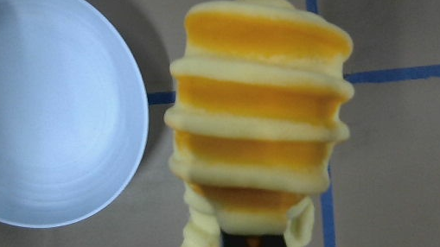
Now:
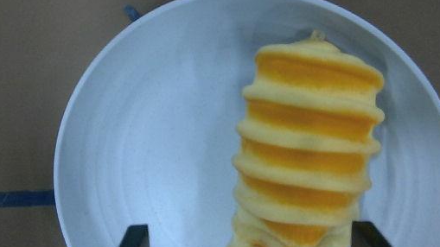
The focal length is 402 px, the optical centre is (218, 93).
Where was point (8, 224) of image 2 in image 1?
out of view
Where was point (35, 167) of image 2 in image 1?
out of view
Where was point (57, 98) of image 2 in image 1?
out of view
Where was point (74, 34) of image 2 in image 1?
out of view
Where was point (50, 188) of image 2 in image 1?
out of view
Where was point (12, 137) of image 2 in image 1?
out of view
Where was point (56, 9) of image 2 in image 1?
out of view
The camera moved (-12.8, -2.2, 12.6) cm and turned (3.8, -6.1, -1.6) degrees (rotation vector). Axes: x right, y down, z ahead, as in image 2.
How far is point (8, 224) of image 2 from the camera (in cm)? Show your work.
In image 1: out of view, so can't triangulate
Depth by eye ≈ 25.3 cm
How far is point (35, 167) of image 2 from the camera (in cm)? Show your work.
In image 1: out of view, so can't triangulate
Depth by eye ≈ 24.5 cm
